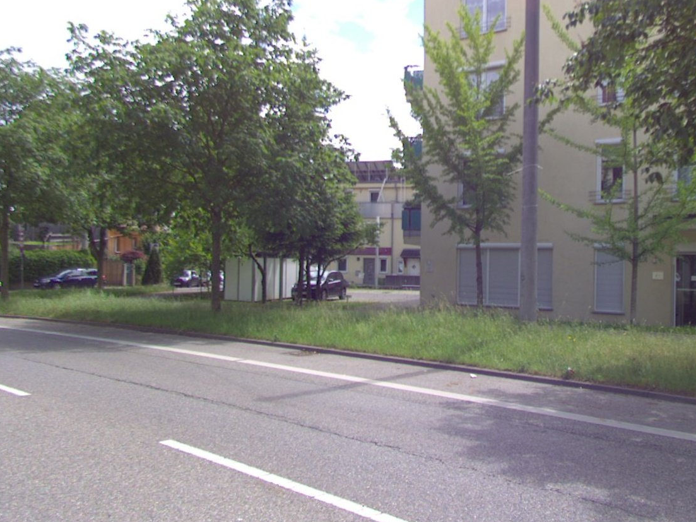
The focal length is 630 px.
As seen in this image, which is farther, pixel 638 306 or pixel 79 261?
pixel 79 261

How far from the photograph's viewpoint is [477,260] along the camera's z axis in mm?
21062

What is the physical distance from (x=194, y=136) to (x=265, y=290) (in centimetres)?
1180

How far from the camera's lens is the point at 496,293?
2052 cm

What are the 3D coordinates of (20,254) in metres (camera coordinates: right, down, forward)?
(-20.86, -0.42, 43.96)

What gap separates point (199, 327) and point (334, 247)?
29.3 feet

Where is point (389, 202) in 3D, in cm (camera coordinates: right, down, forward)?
(366, -484, 5424)

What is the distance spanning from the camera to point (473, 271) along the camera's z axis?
21.1 m

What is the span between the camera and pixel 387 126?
17466 mm

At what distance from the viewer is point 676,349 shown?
8.74 metres

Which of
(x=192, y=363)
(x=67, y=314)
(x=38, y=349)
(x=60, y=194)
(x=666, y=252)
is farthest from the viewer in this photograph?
(x=60, y=194)

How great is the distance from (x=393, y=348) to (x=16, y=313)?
14.8 metres

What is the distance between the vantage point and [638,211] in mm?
14158

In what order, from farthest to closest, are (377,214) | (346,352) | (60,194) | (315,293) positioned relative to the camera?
(377,214)
(315,293)
(60,194)
(346,352)

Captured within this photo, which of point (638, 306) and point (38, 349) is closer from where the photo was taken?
point (38, 349)

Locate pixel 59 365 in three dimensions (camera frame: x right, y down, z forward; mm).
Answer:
(-4241, 1513, 10104)

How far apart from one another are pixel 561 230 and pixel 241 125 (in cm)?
1003

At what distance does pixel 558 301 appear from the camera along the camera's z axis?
1892cm

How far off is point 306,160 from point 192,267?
1575 cm

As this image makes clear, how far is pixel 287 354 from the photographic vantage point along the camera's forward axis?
11651 mm

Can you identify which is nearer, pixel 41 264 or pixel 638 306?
pixel 638 306

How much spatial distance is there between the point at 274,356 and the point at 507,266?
36.8ft

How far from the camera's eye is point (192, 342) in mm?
13623
